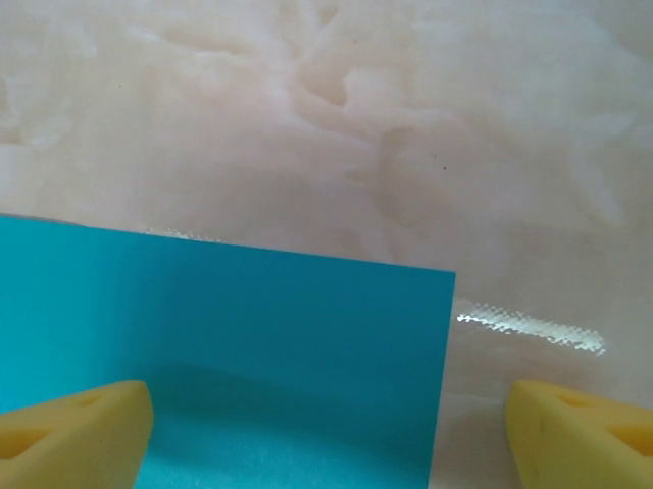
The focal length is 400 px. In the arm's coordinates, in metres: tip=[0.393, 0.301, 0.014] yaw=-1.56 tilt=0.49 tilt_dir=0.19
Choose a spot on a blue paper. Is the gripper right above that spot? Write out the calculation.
Blue paper: pixel (289, 366)
Spot straight below the gripper: (330, 396)
Error right in the image ~ -0.010 m
Error up in the image ~ 0.007 m
Image right, in the arm's axes = (cos(yaw), sin(yaw)) = (cos(-1.56), sin(-1.56)) = (0.011, -1.000)
Image up, in the arm's axes = (-sin(yaw), cos(yaw)) = (1.000, 0.011)
Move = error right * image right + error up * image up = -0.010 * (0.011, -1.000) + 0.007 * (1.000, 0.011) = (0.007, 0.010) m
Target = tip + move = (0.393, 0.301) + (0.007, 0.010) = (0.400, 0.311) m
Distance to move = sqrt(0.007**2 + 0.010**2) = 0.012 m
Lined up (within 0.02 m)? 0.012 < 0.02, so yes
